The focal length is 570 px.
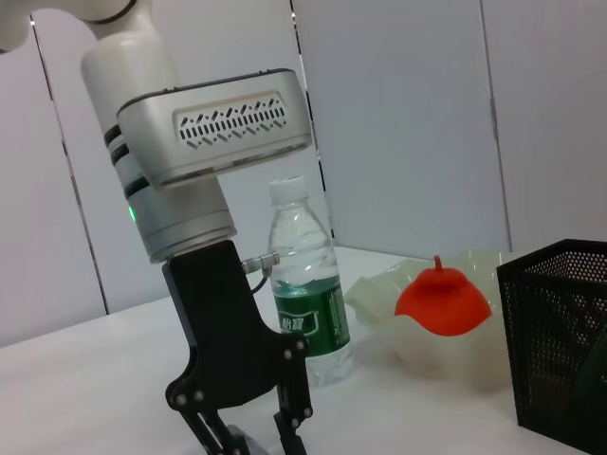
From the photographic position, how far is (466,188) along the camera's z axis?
2.436 feet

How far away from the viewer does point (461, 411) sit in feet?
1.35

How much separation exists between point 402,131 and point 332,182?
0.23 metres

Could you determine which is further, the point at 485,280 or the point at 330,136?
the point at 330,136

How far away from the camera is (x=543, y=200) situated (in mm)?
644

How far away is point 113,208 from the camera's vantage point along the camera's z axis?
88.0 cm

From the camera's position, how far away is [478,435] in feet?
1.24

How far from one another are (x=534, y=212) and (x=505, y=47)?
0.19m

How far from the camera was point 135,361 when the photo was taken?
2.115ft

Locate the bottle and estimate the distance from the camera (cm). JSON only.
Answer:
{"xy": [304, 283], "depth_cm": 47.6}

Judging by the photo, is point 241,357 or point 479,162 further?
point 479,162

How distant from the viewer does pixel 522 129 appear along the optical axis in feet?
2.12

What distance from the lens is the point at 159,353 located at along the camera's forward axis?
0.66 meters

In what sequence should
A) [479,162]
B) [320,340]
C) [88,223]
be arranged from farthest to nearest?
[88,223]
[479,162]
[320,340]

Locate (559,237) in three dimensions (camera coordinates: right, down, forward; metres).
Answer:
(0.275, 0.009, 0.639)

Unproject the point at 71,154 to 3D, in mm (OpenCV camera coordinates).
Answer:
(-348, -110, 846)

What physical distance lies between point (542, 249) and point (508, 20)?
349 mm

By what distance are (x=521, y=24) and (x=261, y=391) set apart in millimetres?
497
